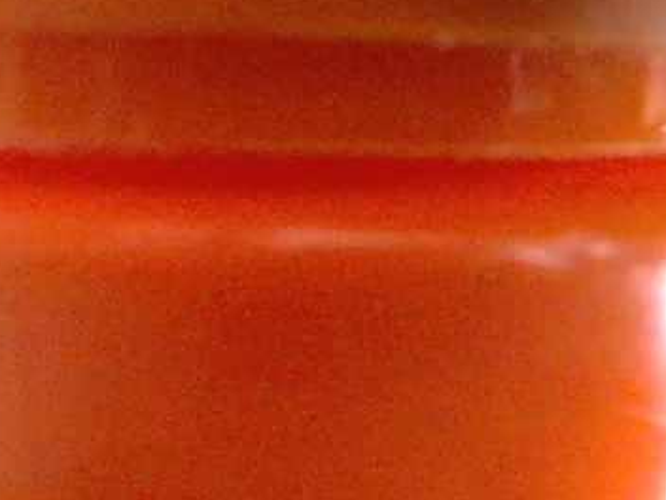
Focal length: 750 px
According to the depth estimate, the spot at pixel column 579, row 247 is 5 cm from the camera.
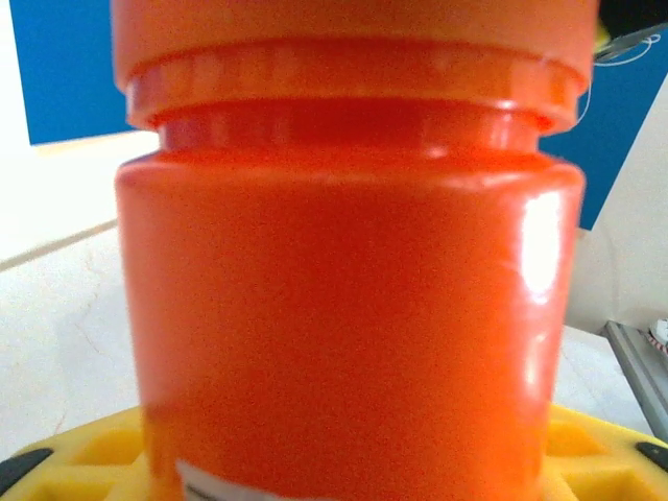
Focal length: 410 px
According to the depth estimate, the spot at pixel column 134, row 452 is 7 cm from the camera.
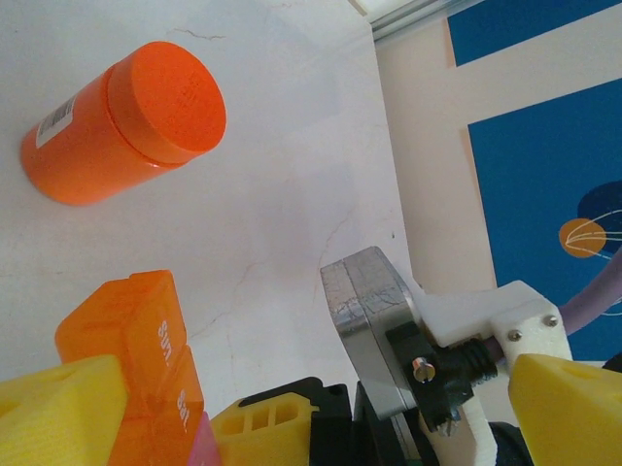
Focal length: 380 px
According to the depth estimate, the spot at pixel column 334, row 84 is 55 cm from the camera.
